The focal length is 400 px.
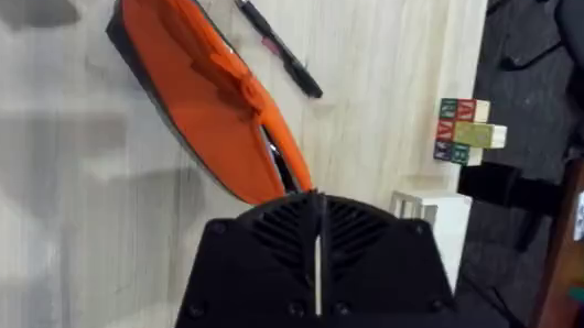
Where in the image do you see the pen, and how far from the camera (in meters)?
[277,42], 0.411 meters

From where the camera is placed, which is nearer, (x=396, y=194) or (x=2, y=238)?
(x=2, y=238)

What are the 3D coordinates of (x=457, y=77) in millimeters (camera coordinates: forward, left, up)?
(590, -247, 129)

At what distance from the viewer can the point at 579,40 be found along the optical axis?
5.451ft

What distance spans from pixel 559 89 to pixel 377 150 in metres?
2.58

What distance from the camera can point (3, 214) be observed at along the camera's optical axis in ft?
1.06

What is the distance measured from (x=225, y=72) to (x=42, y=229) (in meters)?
0.20

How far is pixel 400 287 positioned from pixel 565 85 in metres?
3.01

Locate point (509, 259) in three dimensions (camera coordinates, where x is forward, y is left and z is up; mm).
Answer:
(2628, -1463, -642)

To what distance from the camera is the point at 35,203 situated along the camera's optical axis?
332 mm

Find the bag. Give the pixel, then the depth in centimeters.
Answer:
(195,85), 31.2 centimeters

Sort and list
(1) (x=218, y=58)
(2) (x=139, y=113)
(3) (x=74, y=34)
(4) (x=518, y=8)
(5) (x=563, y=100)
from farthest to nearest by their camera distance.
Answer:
(5) (x=563, y=100) → (4) (x=518, y=8) → (2) (x=139, y=113) → (3) (x=74, y=34) → (1) (x=218, y=58)

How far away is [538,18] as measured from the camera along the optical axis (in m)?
2.21

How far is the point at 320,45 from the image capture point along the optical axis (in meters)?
0.45

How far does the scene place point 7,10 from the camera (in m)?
0.30

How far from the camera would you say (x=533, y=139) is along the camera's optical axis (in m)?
2.42

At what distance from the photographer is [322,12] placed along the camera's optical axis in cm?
44.2

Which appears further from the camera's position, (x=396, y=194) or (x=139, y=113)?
(x=396, y=194)

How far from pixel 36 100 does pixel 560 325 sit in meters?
1.54
